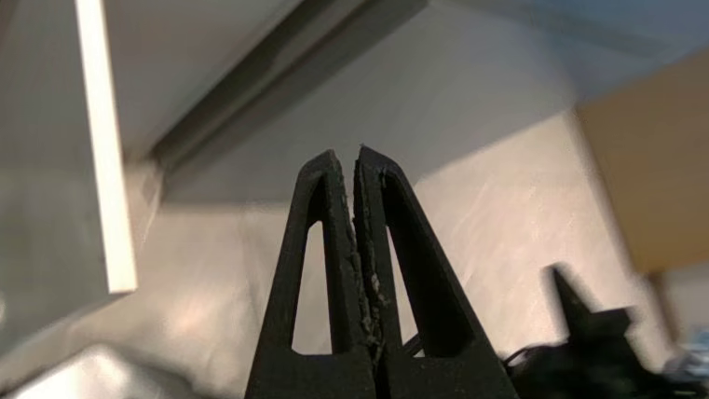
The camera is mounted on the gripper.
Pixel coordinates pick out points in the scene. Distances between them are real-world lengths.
| Euclidean point (356, 7)–point (216, 372) | 80.7 cm |
| point (356, 7) distance from viewpoint | 72.0 cm |
| camera depth of point (216, 372) | 120.3 cm |
| point (123, 313)-point (216, 221) closer to camera | point (123, 313) |
| 3D distance between point (178, 152) and point (402, 139) | 41.8 cm |
| 3D distance between point (216, 221) and point (215, 330) | 23.5 cm |
| depth reading for point (402, 139) | 109.3 cm |
| point (215, 330) z distance from camera | 122.5 cm |
